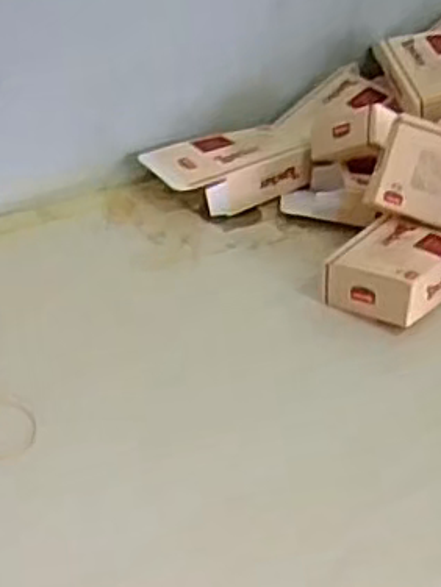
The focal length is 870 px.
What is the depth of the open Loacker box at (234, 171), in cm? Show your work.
Opposite edges: (141, 165), (308, 135)
Real size: about 14.6 cm
Size in pixels = sqrt((308 - 141)^2 + (165 - 135)^2) = 170 px
Depth = focal length * real size / size in pixels = 870 * 14.6 / 170 = 74.7 cm
